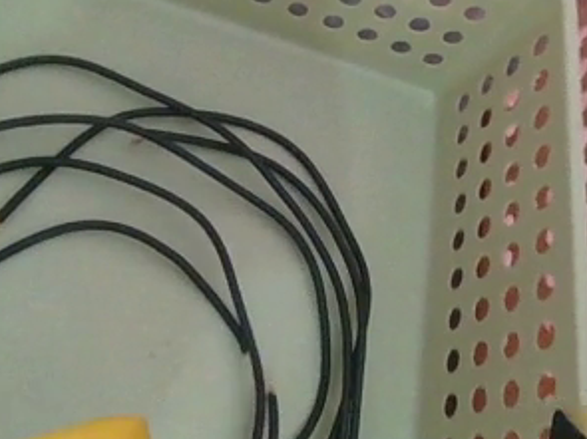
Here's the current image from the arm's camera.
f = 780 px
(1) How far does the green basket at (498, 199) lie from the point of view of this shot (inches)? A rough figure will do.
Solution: 11
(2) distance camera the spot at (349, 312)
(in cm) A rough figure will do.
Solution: 28
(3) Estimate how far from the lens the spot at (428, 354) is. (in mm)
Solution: 282
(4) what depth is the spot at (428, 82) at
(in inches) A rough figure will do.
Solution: 13
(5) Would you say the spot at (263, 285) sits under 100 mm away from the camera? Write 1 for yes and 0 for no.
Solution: 0
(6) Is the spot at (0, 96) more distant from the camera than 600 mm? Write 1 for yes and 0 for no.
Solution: 0
